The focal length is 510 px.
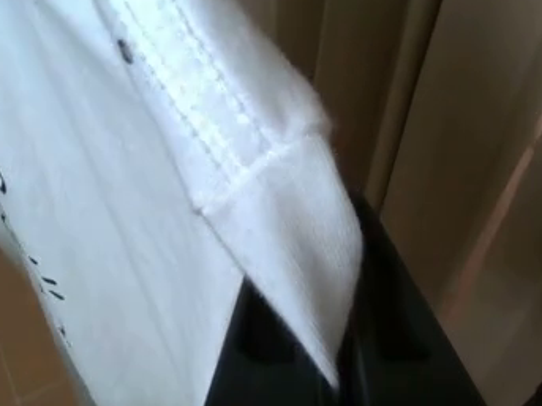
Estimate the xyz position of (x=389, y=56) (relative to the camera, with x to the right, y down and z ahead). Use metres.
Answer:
(0.199, -0.245, 0.854)

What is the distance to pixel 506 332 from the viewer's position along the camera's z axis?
91.3cm

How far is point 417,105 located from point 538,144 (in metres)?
0.199

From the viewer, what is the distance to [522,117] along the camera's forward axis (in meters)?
0.669

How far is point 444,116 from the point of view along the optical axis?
2.542ft

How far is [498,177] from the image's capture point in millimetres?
749

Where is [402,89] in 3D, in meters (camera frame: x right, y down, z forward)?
(0.208, -0.180, 0.806)

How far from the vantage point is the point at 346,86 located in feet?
3.127

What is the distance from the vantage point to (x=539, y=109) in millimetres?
625

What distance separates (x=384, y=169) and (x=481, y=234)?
208mm

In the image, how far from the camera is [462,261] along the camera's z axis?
2.887ft

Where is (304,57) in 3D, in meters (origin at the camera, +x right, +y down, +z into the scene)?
(0.063, -0.274, 0.968)

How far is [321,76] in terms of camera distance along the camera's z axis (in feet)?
3.148

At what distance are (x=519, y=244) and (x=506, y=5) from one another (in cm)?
35.0

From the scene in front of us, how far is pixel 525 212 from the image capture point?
725 millimetres

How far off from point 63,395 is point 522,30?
3.870 ft

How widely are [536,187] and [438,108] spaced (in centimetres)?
18.3

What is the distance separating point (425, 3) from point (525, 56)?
0.156m
